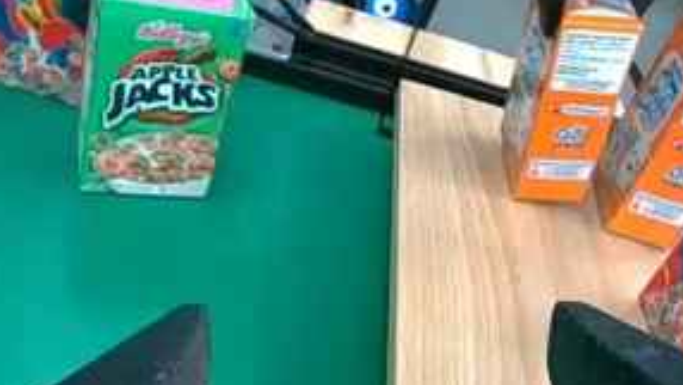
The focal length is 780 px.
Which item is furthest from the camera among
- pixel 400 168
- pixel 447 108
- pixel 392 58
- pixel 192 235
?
pixel 392 58

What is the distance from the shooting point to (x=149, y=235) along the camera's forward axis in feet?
1.377

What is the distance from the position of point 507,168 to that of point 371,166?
0.098 meters

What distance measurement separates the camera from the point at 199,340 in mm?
95

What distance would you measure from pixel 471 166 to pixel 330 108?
0.140m

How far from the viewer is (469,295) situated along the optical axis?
0.388m

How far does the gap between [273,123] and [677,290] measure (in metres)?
0.283

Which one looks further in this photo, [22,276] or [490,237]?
[490,237]

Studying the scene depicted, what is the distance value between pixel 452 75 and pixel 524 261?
258mm

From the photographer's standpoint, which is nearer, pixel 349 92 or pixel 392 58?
pixel 349 92

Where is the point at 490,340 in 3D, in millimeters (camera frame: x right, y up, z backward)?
(70, -69, -365)

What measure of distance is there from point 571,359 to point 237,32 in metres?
0.319

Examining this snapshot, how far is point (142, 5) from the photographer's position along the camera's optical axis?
1.209 ft

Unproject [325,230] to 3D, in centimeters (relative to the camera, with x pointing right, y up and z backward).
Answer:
(-1.0, -2.3, -46.9)

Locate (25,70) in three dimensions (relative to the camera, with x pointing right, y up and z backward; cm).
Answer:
(-19.6, 7.5, -48.1)

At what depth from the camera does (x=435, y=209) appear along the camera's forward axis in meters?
0.438

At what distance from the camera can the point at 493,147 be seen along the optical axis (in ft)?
1.688

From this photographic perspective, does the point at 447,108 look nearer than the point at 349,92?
Yes

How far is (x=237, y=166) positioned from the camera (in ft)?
1.622

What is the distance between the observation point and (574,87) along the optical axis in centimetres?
41.5

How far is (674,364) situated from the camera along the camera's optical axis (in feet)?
0.277

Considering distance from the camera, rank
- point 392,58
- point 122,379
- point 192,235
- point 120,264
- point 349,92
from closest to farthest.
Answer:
1. point 122,379
2. point 120,264
3. point 192,235
4. point 349,92
5. point 392,58

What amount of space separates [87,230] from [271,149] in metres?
0.149
